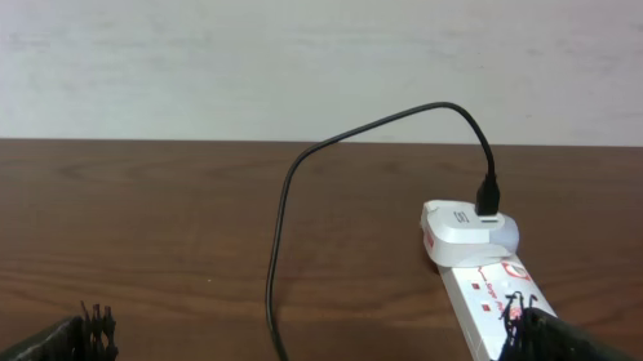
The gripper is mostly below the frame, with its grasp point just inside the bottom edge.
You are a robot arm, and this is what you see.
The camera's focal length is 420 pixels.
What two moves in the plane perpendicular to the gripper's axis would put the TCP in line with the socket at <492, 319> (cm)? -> Right by 13.6 centimetres, then down by 12.3 centimetres.
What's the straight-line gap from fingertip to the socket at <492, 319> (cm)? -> 24.2 centimetres.
